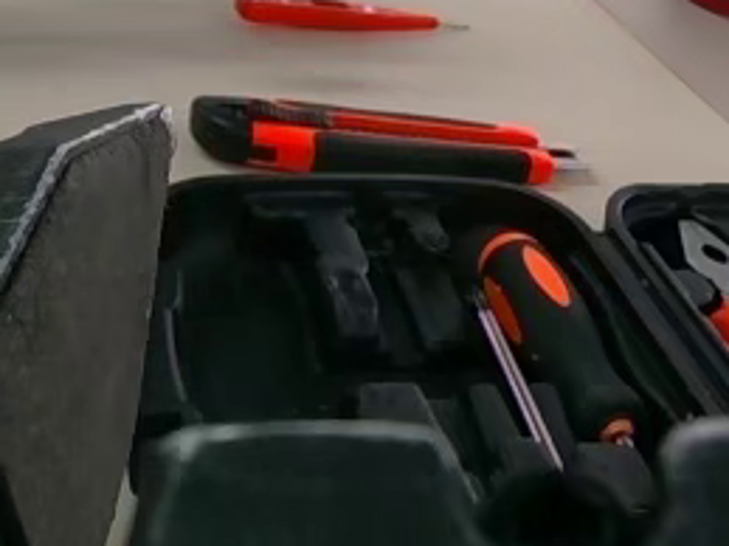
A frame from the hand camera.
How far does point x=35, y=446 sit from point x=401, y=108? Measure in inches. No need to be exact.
16 in
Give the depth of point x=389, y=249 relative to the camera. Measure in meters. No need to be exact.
0.34 m
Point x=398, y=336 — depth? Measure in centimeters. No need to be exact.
31 cm
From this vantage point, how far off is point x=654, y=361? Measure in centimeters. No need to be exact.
30 cm
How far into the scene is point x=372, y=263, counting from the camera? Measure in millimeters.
338 mm
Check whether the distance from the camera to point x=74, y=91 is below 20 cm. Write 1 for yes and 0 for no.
0
